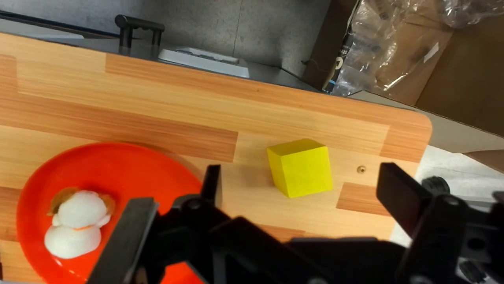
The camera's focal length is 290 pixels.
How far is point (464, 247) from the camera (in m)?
0.112
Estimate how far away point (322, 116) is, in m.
0.263
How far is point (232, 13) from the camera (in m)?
0.737
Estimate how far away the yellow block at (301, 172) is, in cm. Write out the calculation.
True span ≈ 4.8 cm
Edge pixels: (295, 141), (306, 194)
Span in the image = √((306 - 295)² + (194 - 141)²) = 54 px
Depth = focal length · true span / span in the image = 290 · 4.8 / 54 = 25.8 cm
